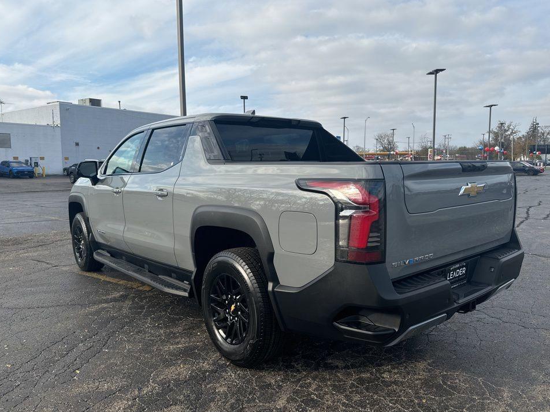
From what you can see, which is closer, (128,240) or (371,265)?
(371,265)

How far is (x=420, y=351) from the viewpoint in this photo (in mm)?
3497

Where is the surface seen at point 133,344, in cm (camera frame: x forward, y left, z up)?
(365, 118, -116)

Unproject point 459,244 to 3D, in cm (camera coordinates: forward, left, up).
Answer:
(304, -130, -27)

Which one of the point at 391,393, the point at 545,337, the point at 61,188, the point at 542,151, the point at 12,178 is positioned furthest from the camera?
the point at 542,151

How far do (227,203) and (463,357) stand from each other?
7.18 ft

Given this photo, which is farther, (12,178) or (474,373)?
(12,178)

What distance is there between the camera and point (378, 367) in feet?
10.6

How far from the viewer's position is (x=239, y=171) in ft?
10.7

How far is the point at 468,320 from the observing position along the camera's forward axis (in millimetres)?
4124

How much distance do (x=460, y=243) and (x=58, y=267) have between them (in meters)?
5.55

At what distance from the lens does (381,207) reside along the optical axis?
7.99 feet

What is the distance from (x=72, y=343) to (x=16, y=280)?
2557mm

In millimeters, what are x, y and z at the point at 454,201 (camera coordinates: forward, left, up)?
(2924, -1223, 30)

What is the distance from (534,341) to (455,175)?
70.5 inches

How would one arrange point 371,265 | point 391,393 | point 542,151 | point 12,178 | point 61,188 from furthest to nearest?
point 542,151
point 12,178
point 61,188
point 391,393
point 371,265

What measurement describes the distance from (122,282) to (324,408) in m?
3.60

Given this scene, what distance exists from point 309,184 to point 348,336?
3.09 ft

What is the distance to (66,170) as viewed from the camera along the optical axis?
42.6 meters

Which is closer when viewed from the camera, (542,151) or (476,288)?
(476,288)

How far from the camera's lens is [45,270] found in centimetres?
617

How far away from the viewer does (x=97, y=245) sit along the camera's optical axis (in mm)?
5530

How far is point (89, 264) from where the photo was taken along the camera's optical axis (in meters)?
5.85
